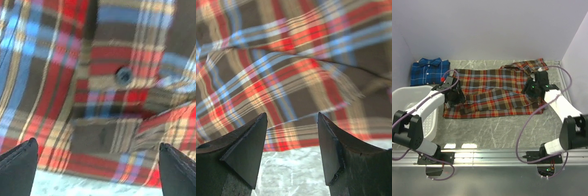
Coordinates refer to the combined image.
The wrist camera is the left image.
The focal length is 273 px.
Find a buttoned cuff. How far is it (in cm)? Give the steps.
Position in the image: (123, 75)
Edge pixels: (95, 33), (165, 39)
Span in pixels = sqrt((165 - 95)^2 + (39 - 33)^2) = 70 px
Real span ≈ 4.8 cm
Depth = focal length * real span / span in pixels = 273 * 4.8 / 70 = 18.7 cm
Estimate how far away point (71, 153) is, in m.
0.23
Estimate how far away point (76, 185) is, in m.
0.25
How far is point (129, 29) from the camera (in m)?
0.18
